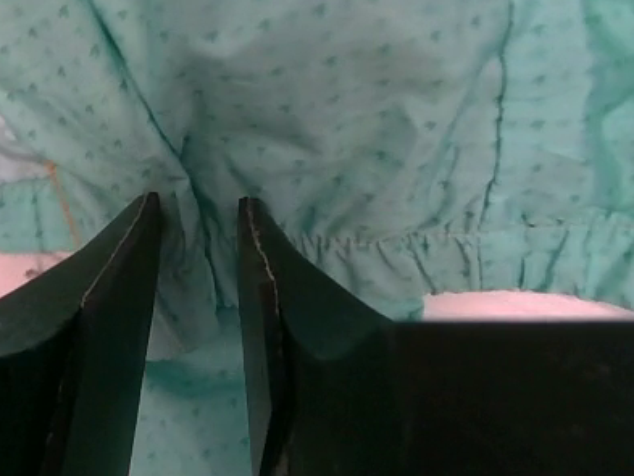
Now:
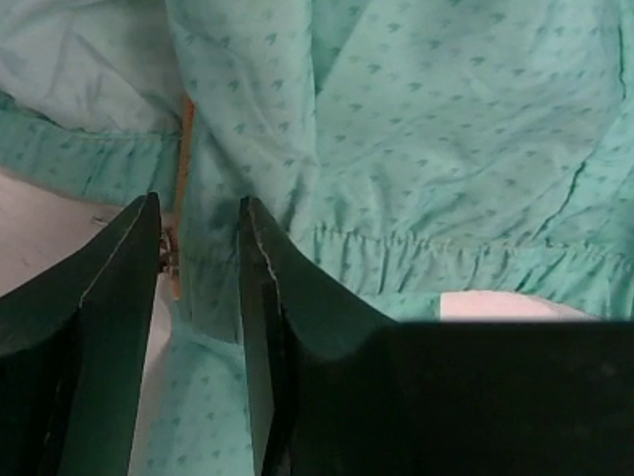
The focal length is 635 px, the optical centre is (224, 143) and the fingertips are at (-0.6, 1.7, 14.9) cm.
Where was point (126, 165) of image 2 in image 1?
[2, 216]
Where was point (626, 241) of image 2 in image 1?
out of view
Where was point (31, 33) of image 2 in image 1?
out of view
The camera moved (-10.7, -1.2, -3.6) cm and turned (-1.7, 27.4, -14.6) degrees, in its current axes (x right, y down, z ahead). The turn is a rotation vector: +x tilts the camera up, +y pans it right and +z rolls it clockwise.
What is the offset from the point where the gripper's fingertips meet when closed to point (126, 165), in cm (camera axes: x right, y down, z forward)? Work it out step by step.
Same point in image 1: (2, 216)
Lens distortion: small
Corrected for the turn = (2, 216) rotated by (1.7, -27.4, 14.6) degrees = (-460, 91)
Disparity in x = -460 - 126 = -586 px
Pixels from centre = -460 - 224 = -684 px
Depth = (focal length * move right - pixels from centre * move ahead) / disparity = (635 * (-10.7) - (-684) * (-3.6)) / (-586) = (-6794.5 - 2462.4) / (-586) = -9256.9 / (-586) = 15.8 cm
Right of the camera = (x - centre x) * depth / focal length = (126 - 224) * 15.8 / 635 = -2.4 cm
Down from the camera = (y - centre y) * depth / focal length = (165 - 143) * 15.8 / 635 = 0.5 cm
From the fingertips = (right, down, depth) - fingertips = (-2.4, 0.5, 15.8) - (-0.6, 1.7, 14.9) = (-1.8, -1.2, 0.9) cm
Between the fingers? maybe
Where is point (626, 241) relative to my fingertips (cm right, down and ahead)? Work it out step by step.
Same point in image 1: out of view, so can't triangulate
Depth ~ 19.3 cm
Right of the camera ~ 12.4 cm
Down from the camera ~ 3.0 cm
From the fingertips = (right, down, depth) - fingertips = (12.4, 3.0, 19.3) - (-0.6, 1.7, 14.9) = (13.0, 1.3, 4.4) cm
Between the fingers? no
